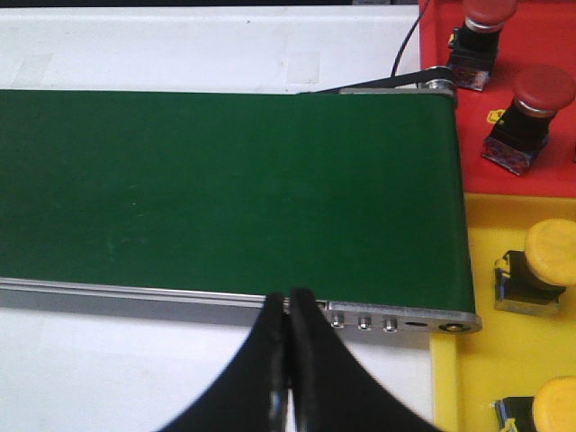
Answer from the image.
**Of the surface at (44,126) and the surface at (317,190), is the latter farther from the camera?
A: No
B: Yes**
A

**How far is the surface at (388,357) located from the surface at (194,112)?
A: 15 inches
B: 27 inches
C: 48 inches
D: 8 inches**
D

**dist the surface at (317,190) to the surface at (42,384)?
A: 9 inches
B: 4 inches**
A

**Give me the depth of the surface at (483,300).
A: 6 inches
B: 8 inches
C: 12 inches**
C

